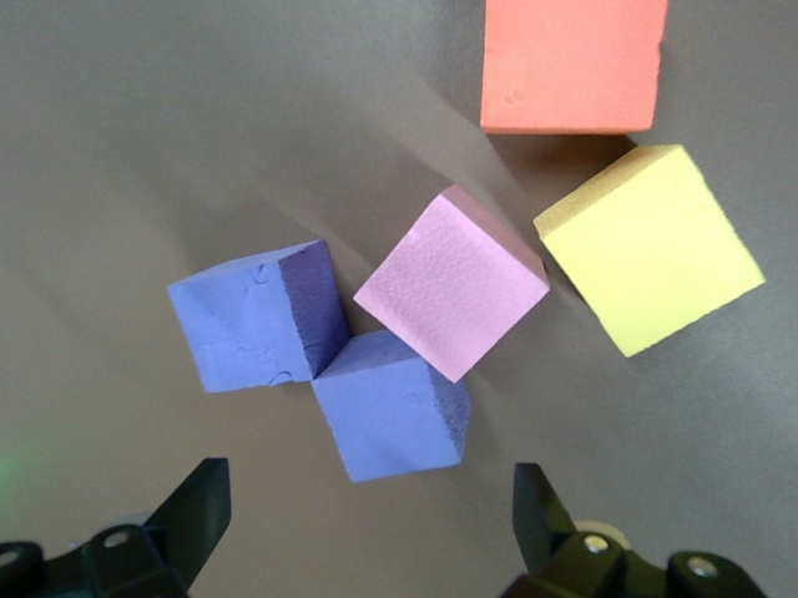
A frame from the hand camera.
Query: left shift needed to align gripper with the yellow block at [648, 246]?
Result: nope
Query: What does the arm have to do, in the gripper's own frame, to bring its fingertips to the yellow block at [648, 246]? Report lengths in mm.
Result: right: 106, up: 83 and forward: 30
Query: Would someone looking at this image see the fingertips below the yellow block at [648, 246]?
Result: yep
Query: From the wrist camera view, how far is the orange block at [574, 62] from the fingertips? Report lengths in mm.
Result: 165
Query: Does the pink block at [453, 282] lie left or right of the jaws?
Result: right
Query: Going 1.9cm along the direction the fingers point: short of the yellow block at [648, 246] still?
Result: yep
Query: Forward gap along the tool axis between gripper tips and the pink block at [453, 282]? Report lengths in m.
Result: 0.04
